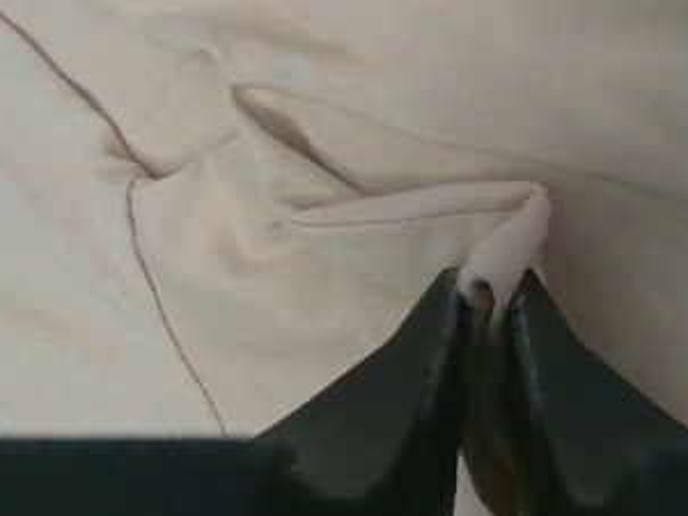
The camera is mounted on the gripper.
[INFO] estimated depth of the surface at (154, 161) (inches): 8.2
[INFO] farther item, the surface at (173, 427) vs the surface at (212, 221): surface at (173, 427)
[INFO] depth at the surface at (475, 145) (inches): 6.2
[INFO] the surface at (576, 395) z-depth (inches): 3.5
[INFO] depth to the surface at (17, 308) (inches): 9.8
